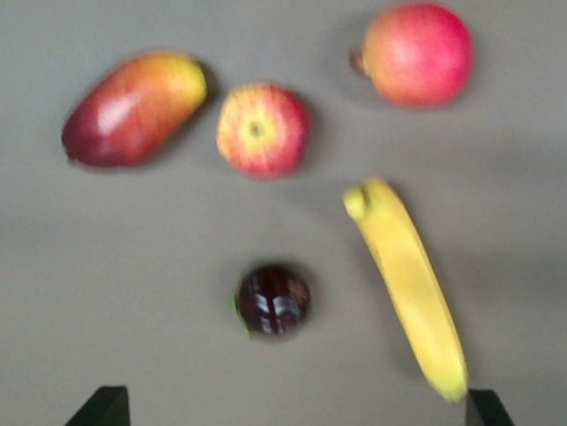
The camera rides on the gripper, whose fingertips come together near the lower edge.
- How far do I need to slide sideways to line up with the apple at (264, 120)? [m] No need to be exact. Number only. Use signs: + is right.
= -0.04
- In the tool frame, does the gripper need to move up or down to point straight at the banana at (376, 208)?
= up
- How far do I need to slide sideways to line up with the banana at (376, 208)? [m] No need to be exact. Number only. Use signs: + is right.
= +0.04
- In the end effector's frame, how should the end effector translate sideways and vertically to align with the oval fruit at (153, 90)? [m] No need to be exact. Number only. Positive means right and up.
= (-0.12, +0.12)
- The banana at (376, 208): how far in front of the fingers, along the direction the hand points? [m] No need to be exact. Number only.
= 0.24
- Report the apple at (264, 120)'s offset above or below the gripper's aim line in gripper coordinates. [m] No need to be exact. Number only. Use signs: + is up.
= +0.10
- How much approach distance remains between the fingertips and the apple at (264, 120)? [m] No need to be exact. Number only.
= 0.25
